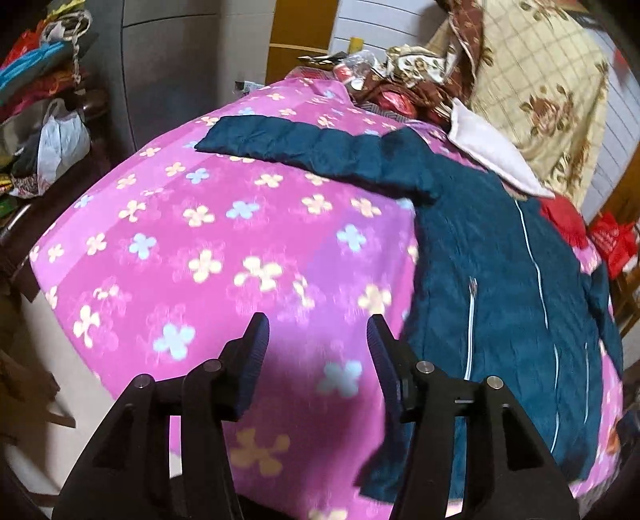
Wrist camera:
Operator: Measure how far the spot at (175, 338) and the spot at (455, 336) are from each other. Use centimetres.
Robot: 26.1 cm
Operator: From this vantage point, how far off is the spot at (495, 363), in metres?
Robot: 0.203 m
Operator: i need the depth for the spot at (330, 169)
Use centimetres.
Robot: 34.6 cm
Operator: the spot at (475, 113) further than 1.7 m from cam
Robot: no
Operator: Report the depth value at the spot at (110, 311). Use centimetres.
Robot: 16.2 cm
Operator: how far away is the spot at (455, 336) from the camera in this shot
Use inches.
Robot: 8.6 in
